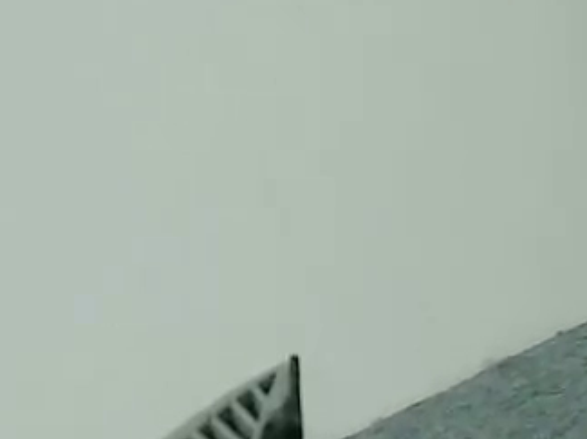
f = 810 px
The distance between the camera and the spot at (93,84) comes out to 44.2 cm.
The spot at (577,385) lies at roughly 43.2 cm from the camera.
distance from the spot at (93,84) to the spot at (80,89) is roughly 0.7 cm
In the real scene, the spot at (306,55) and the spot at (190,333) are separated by 17.0 cm, point to point.
